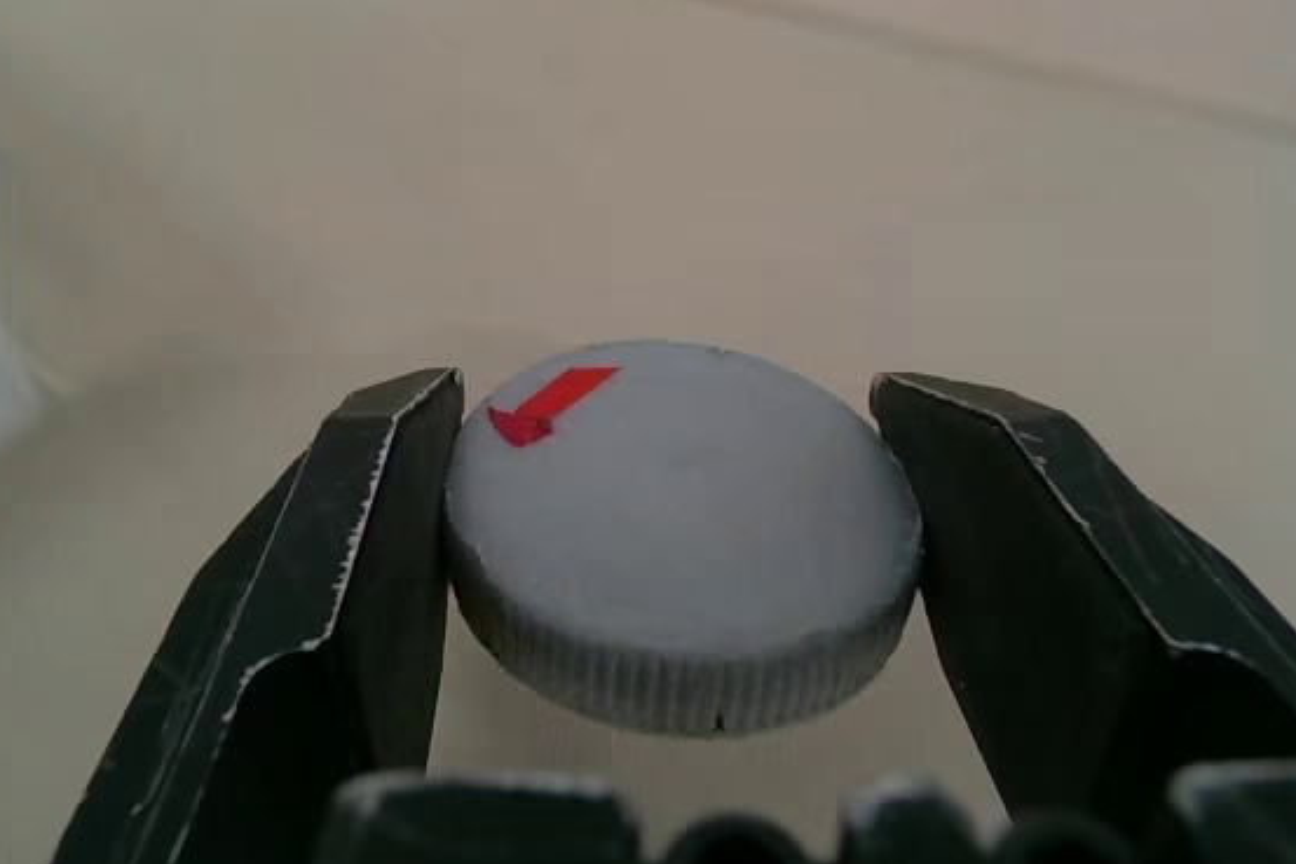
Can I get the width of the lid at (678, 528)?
The lid at (678, 528): about 4.3 cm.
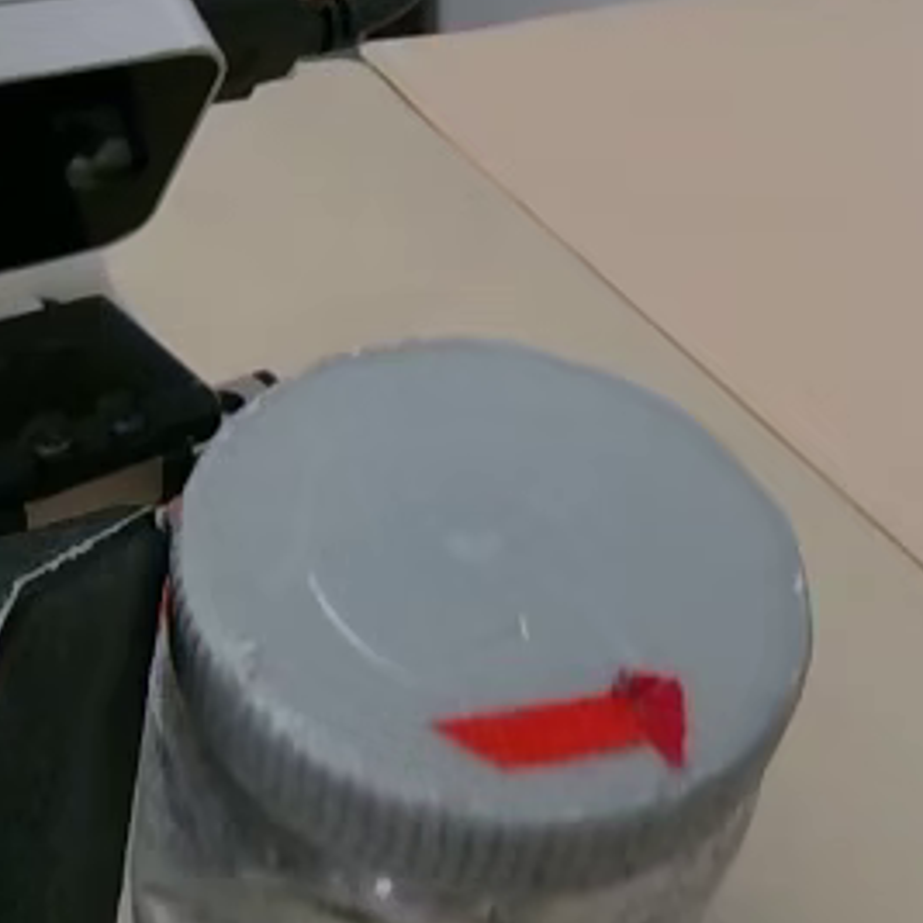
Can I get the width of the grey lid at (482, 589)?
The grey lid at (482, 589): about 4.3 cm.
